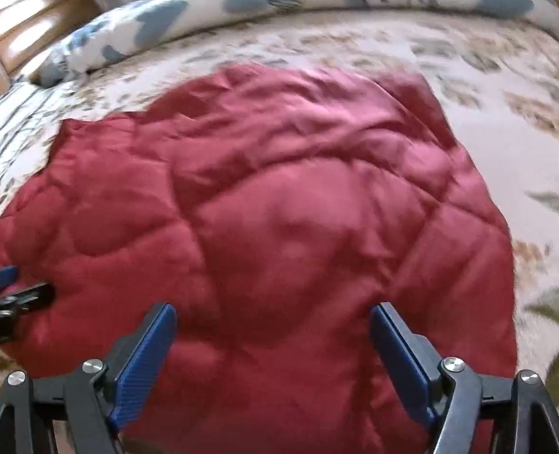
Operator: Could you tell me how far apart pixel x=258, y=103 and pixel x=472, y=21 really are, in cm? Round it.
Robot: 78
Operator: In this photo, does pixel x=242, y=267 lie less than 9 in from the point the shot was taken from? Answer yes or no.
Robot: yes
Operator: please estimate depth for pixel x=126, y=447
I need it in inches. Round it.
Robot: 6
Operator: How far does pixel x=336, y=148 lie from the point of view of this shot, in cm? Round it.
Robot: 17
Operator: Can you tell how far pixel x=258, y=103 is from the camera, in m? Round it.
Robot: 0.20
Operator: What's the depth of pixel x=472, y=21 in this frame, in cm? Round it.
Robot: 52
